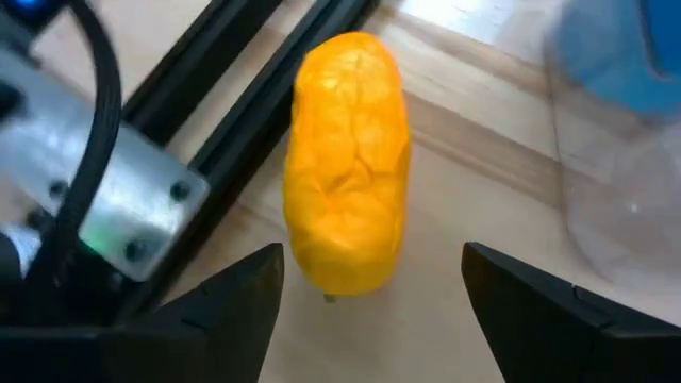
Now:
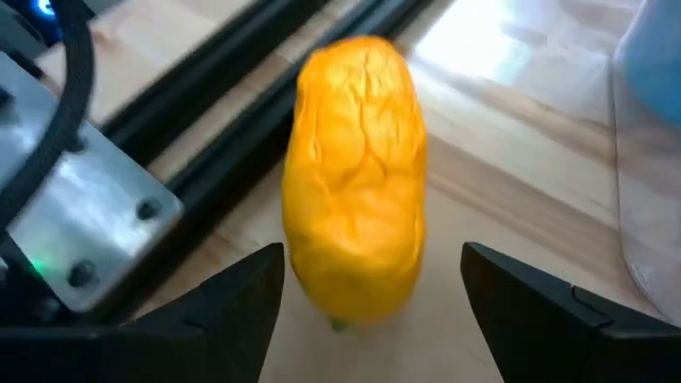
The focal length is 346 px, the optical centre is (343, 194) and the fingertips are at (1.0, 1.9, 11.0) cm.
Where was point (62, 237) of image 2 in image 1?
[112, 223]
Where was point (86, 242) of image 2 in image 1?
[133, 224]
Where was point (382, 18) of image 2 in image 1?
out of view
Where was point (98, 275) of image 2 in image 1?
[149, 250]
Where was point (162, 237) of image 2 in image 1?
[196, 212]
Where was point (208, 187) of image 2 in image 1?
[226, 168]
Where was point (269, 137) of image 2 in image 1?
[272, 117]
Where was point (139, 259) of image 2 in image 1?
[180, 233]
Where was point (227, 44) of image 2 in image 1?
[222, 18]
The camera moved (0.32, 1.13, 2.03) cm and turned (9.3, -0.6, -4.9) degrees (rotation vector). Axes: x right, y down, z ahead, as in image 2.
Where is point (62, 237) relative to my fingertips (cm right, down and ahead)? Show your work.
In image 1: (112, 223)
Lens distortion: small
Without the rotation = (112, 223) rotated by (-9.3, 0.6, 4.9) degrees = (108, 260)
Parallax in x = 108 - 62 = 46 px
Pixels from centre = 108 - 343 = -235 px
Depth = (focal length * move right - pixels from centre * move ahead) / parallax = (346 * 0.32 - (-235) * 2.03) / 46 = (110.72 - (-477.05)) / 46 = 587.77 / 46 = 12.8 cm
Right of the camera ≈ -10.6 cm
Down from the camera ≈ 1.6 cm
From the fingertips = (right, down, depth) - fingertips = (-10.6, 1.6, 12.8) - (1.0, 1.9, 11.0) = (-11.6, -0.3, 1.8) cm
Between the fingers? no
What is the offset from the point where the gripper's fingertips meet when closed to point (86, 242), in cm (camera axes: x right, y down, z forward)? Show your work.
In image 1: (133, 224)
Lens distortion: small
Without the rotation = (133, 224) rotated by (-9.3, 0.6, 4.9) degrees = (129, 263)
Parallax in x = 129 - 86 = 43 px
Pixels from centre = 129 - 343 = -214 px
Depth = (focal length * move right - pixels from centre * move ahead) / parallax = (346 * 0.32 - (-214) * 2.03) / 43 = (110.72 - (-434.42)) / 43 = 545.14 / 43 = 12.7 cm
Right of the camera ≈ -9.6 cm
Down from the camera ≈ 1.8 cm
From the fingertips = (right, down, depth) - fingertips = (-9.6, 1.8, 12.7) - (1.0, 1.9, 11.0) = (-10.6, -0.1, 1.7) cm
Between the fingers? no
